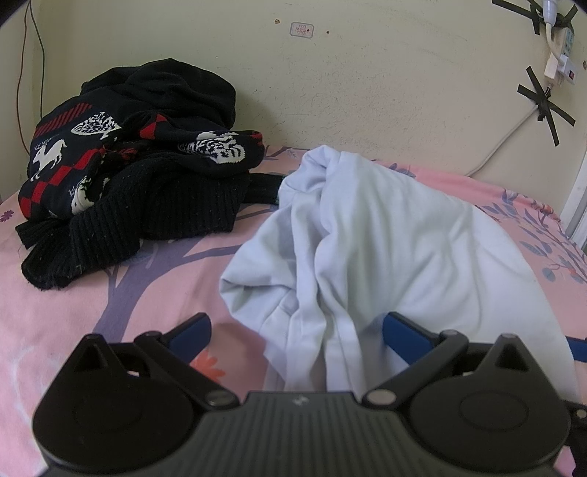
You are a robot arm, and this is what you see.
From the camera's point of view, is the surface at 275,306 more than 10 in away?
(A) Yes (B) No

B

what is distance of the surface at 300,91 to the camera
(A) 78 in (B) 45 in (C) 15 in (D) 26 in

C

Work out how far the surface at 85,356 is from the surface at 275,306.
(A) 4 in (B) 8 in

A

Which is the closer of the two, the surface at 411,338 or the surface at 402,221?
(A) the surface at 411,338 (B) the surface at 402,221

A

Quick sanity check: the surface at 85,356 more than 1.1 in out from the camera?
(A) Yes (B) No

A

